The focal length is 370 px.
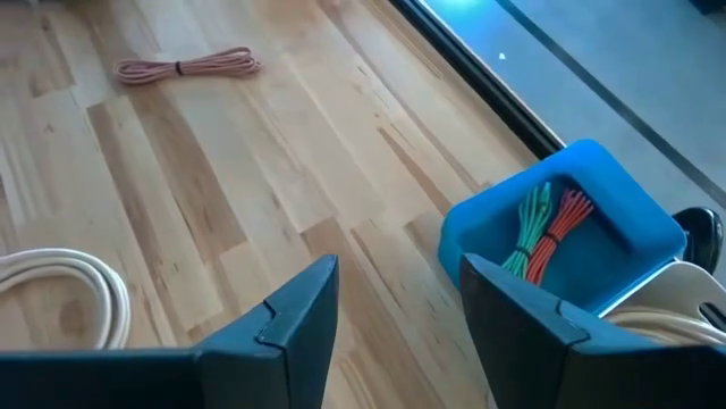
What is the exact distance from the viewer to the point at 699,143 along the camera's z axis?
1.635m

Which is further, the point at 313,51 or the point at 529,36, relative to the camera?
the point at 529,36

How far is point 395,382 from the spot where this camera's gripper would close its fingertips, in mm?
235

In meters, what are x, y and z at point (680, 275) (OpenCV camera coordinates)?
(0.247, 0.056, 0.290)

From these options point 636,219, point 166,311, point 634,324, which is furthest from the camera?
point 636,219

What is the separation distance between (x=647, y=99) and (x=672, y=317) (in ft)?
6.238

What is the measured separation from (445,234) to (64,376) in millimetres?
289

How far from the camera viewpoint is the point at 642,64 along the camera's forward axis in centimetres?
182.9

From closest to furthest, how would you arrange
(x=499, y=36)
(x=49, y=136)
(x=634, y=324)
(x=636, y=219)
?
(x=634, y=324)
(x=636, y=219)
(x=49, y=136)
(x=499, y=36)

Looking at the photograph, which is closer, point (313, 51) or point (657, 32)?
point (313, 51)

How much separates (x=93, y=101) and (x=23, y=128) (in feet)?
0.232

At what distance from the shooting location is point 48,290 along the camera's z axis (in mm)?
316

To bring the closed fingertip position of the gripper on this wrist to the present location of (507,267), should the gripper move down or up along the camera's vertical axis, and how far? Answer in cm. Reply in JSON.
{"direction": "down", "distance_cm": 3.4}

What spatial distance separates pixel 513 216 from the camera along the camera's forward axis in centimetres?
37.2

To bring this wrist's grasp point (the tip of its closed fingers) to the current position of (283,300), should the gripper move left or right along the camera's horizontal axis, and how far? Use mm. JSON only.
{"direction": "left", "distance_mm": 28}

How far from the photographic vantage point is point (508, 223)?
0.371 meters

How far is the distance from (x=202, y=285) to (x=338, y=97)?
0.839ft

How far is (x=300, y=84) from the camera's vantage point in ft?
1.455

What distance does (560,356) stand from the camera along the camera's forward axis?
0.060m

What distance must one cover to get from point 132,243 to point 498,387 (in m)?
0.360

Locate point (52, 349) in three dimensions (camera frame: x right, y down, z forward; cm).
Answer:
(-25.9, 11.7, 29.6)

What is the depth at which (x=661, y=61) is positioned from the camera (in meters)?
1.845

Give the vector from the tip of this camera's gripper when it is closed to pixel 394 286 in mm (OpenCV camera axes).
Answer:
(12, 57, 233)

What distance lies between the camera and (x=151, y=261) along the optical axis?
33.4cm

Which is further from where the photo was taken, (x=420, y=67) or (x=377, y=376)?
(x=420, y=67)

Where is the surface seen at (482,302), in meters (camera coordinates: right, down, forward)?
(0.027, 0.023, 0.089)

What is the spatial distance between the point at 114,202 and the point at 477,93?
422mm
